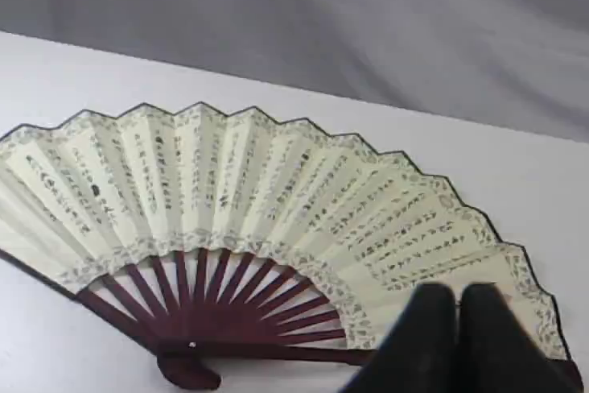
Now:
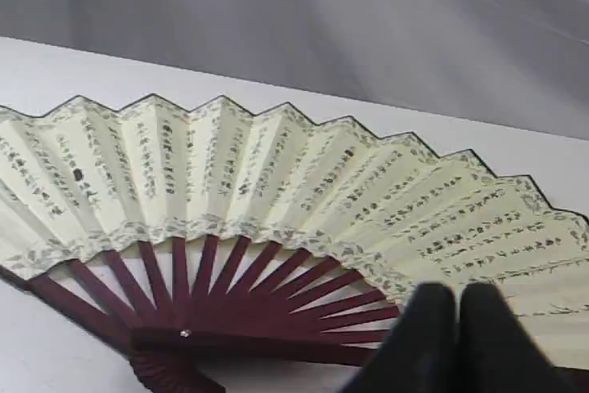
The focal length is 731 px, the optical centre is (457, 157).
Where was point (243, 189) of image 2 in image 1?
[223, 201]
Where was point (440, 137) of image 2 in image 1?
[380, 131]
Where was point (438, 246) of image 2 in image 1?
[370, 250]
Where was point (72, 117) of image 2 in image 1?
[82, 132]
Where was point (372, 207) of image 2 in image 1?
[322, 213]
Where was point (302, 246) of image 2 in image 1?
[269, 256]
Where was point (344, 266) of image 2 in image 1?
[300, 274]
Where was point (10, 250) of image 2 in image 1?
[59, 268]
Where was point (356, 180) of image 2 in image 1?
[310, 187]
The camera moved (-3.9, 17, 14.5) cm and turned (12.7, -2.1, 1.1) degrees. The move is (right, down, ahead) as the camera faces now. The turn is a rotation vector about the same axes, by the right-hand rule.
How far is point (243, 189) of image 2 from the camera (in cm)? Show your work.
Match in image 1: (223, 201)
Lens distortion: small
With the camera's turn undone = (223, 201) rotated by (-12.7, 2.1, -1.1) degrees = (246, 372)
Parallax in y = 372 - 189 = 183 px
Pixels from centre = 372 - 157 = 215 px
Depth = (focal length * move down - pixels from centre * move ahead) / parallax = (731 * 17 - 215 * 14.5) / 183 = (12427 - 3117.5) / 183 = 9309.5 / 183 = 50.9 cm
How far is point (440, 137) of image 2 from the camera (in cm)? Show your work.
Match in image 1: (380, 131)
Lens distortion: small
With the camera's turn undone = (380, 131) rotated by (-12.7, 2.1, -1.1) degrees = (407, 296)
Parallax in y = 296 - 137 = 159 px
Pixels from centre = 296 - 157 = 139 px
Depth = (focal length * move down - pixels from centre * move ahead) / parallax = (731 * 17 - 139 * 14.5) / 159 = (12427 - 2015.5) / 159 = 10411.5 / 159 = 65.5 cm
